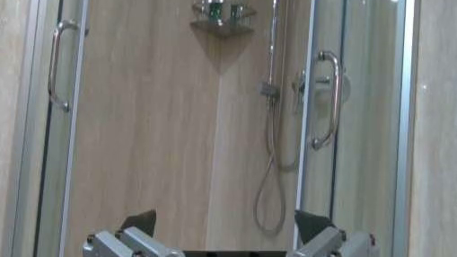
Before I go further, how long is the corner shelf at 224,15? I need it in meters. Roughly is fine. 0.3
Kindly provide the distance between the corner shelf at 224,15 and the shower hose at 271,162. I need it in meters. Roughly is fine. 0.6
Can you tell how far the shower hose at 271,162 is from the camera? I need it in meters. Roughly is fine. 1.2
